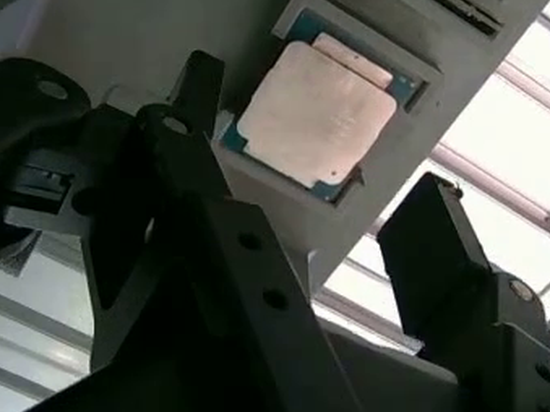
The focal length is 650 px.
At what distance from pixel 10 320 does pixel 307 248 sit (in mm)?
137

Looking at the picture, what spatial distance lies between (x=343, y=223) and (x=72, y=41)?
11.9 centimetres

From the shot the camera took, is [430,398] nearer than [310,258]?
Yes

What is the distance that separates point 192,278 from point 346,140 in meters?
0.14

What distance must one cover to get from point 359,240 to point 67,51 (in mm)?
130

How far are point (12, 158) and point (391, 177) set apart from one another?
0.17m

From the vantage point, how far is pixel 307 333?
0.259ft

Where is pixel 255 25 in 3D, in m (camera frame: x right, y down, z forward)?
(-0.006, -0.060, 0.212)

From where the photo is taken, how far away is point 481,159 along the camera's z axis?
0.24 m

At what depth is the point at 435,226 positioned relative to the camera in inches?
5.56

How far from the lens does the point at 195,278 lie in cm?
8.8

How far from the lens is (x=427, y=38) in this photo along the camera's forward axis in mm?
212

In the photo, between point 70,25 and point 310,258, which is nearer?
point 70,25

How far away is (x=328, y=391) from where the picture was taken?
0.235 ft

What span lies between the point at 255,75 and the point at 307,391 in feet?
0.54

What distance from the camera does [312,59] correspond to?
20.3cm

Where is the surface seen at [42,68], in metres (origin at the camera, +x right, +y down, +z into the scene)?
(-0.041, -0.024, 0.113)

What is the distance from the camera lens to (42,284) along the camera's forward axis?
0.900ft

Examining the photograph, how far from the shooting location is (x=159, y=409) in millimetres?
72

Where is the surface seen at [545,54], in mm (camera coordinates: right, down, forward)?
(96, -54, 224)

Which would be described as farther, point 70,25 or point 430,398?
point 70,25

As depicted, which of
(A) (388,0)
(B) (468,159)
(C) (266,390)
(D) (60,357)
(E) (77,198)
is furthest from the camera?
(D) (60,357)

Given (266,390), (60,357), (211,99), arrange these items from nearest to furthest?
1. (266,390)
2. (211,99)
3. (60,357)
